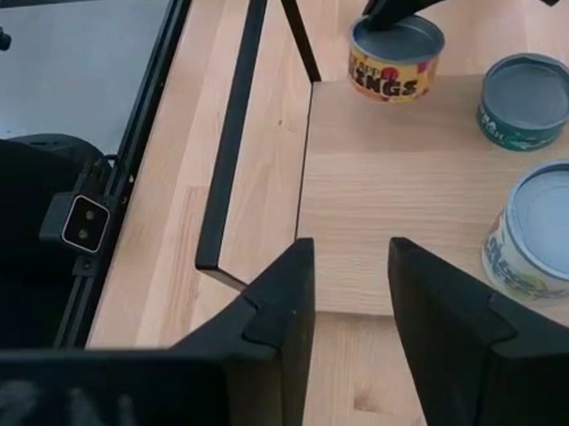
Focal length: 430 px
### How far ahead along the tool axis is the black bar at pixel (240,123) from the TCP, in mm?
115 millimeters

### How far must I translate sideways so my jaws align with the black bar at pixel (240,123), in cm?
4.8 centimeters left

